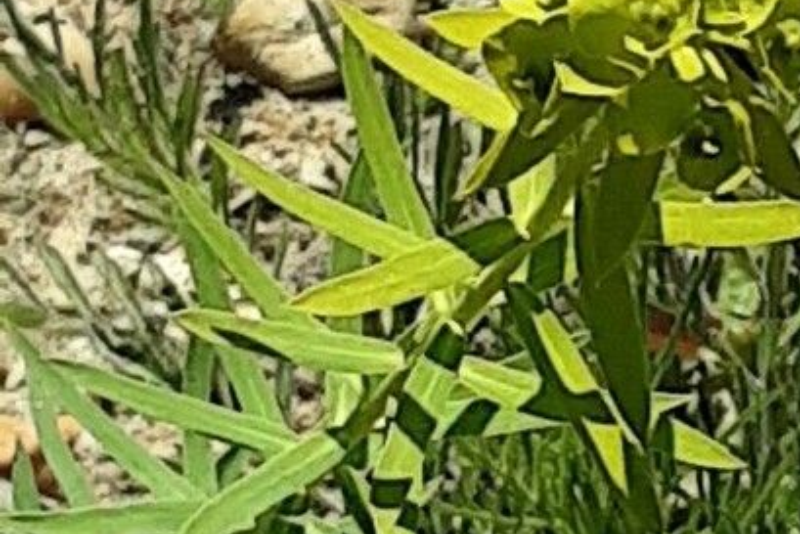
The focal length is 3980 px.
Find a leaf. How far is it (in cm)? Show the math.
Position in the image: (182, 409)
Endpoints: (57, 366), (296, 441)
Apparent size = √((296 − 57)² + (441 − 366)²) = 250 px
Actual size ≈ 3.1 cm
Distance from the camera = focal length × actual size / apparent size = 3980 × 3.1 / 250 = 49.4 cm
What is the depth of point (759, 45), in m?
0.43
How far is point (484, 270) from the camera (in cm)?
44.6
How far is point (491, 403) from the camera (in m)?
0.47
